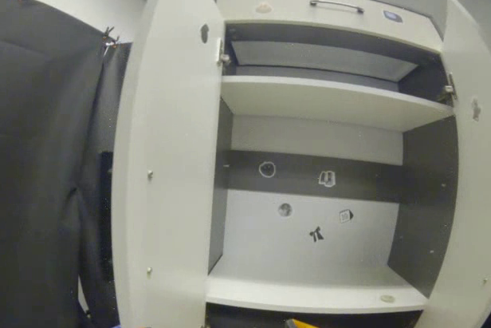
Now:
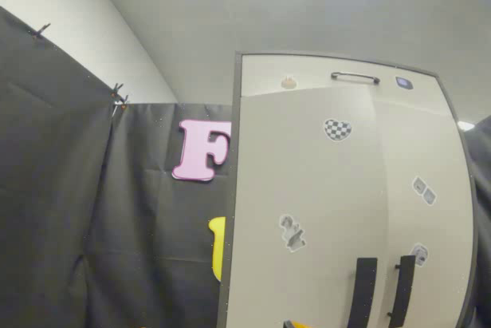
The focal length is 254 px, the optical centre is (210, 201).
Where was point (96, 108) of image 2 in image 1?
[86, 51]
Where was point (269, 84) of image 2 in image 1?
[243, 10]
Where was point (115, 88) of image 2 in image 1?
[106, 32]
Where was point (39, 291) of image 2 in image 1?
[34, 228]
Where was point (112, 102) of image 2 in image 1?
[103, 44]
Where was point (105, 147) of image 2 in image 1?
[96, 85]
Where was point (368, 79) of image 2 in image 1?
[351, 8]
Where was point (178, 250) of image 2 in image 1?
hidden
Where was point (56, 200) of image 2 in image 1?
[48, 139]
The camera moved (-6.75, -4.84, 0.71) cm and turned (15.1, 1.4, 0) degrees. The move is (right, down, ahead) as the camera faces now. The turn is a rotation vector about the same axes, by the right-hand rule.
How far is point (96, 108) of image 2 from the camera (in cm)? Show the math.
In image 1: (86, 51)
Lens distortion: too large to triangulate
Estimated depth ≈ 103.1 cm
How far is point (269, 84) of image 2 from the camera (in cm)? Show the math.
In image 1: (243, 10)
Lens distortion: too large to triangulate
Estimated depth ≈ 47.8 cm
